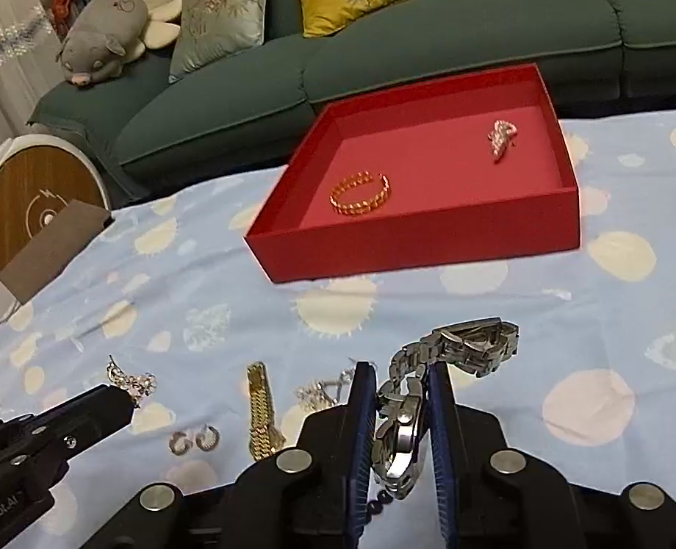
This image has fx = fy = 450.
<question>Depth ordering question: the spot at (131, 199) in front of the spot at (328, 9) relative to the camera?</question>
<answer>no</answer>
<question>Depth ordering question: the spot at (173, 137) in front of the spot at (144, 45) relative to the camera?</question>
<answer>yes</answer>
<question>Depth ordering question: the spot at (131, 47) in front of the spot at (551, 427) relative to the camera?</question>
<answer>no</answer>
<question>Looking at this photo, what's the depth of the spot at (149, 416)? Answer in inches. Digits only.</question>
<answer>12.2</answer>
